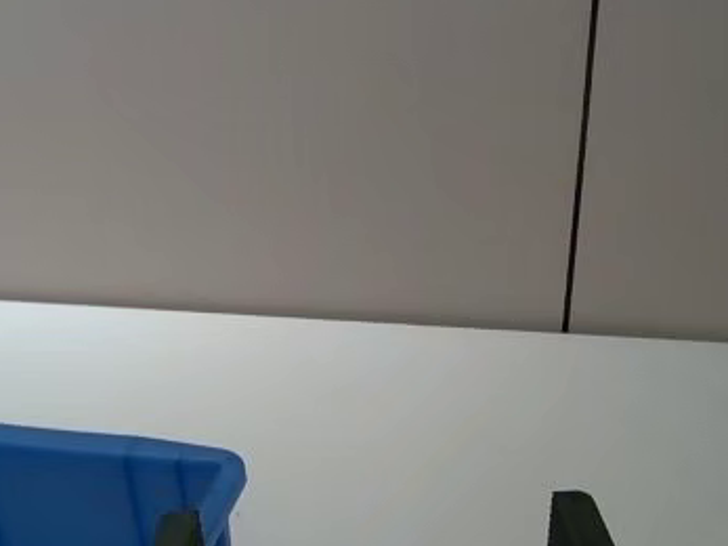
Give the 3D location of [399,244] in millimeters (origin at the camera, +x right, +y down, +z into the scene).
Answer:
(25, -19, 581)

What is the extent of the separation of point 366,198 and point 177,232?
0.143 metres

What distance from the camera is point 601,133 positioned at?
52.7 centimetres

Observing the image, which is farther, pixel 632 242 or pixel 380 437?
pixel 632 242

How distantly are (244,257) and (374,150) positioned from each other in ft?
0.417

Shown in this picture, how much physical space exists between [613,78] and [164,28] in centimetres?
28.7

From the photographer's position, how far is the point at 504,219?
1.841 feet

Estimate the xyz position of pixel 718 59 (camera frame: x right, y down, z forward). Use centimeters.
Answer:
(21.0, -12.6, 49.6)

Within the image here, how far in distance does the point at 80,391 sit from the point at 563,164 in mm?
342

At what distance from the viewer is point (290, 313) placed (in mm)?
617

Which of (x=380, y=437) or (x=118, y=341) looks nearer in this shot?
(x=380, y=437)

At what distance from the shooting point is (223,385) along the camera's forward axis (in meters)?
0.525

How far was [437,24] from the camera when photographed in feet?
1.695

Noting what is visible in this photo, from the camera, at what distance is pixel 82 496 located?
0.355 metres

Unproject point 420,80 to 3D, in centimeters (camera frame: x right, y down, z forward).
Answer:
(3.6, -12.2, 53.3)

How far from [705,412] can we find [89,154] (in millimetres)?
444

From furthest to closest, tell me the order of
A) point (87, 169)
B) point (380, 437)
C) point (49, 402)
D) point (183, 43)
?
point (87, 169) > point (183, 43) > point (49, 402) > point (380, 437)

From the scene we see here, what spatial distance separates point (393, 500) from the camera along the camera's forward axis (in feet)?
1.378

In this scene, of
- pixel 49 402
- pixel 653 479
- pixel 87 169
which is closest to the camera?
pixel 653 479

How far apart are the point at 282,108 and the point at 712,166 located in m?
0.278

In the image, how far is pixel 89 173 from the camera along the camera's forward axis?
59.6cm

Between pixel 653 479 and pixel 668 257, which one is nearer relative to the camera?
pixel 653 479

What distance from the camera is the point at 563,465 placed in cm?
44.3
